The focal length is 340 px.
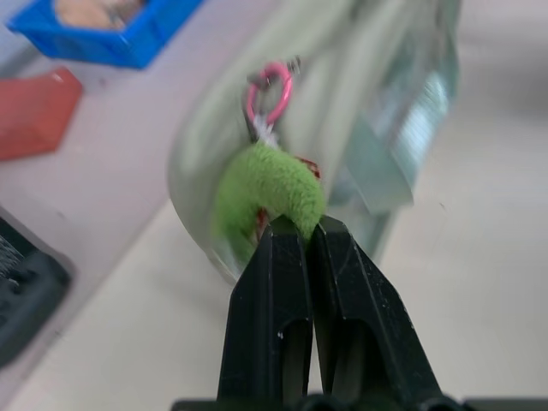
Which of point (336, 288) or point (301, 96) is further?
point (301, 96)

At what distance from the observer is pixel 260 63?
11.4 cm

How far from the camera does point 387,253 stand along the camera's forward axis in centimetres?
25.4

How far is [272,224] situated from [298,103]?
1.92 inches

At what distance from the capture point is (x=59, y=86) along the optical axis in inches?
16.98

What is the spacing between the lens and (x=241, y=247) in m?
0.111

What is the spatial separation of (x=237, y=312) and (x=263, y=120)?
63 millimetres

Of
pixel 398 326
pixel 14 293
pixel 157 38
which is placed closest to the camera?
pixel 398 326

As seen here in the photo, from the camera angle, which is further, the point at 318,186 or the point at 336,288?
the point at 318,186

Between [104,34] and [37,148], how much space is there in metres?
0.163

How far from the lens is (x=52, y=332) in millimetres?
281

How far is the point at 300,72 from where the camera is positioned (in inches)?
4.49

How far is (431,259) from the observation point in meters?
0.245

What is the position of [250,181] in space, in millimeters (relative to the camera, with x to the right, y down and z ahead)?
(-7, -7, 98)

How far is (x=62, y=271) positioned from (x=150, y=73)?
0.292 metres

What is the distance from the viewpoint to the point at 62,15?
460mm

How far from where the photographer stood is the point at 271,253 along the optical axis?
70 millimetres

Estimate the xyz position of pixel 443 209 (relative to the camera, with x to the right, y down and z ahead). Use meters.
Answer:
(0.132, 0.002, 0.262)

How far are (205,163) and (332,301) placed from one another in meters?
0.067

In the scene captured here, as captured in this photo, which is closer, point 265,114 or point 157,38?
point 265,114

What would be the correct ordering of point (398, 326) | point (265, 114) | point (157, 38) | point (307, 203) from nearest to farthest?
point (398, 326), point (307, 203), point (265, 114), point (157, 38)

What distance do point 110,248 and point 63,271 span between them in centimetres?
4.2

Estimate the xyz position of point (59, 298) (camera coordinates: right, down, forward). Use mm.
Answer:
(-183, 78, 285)
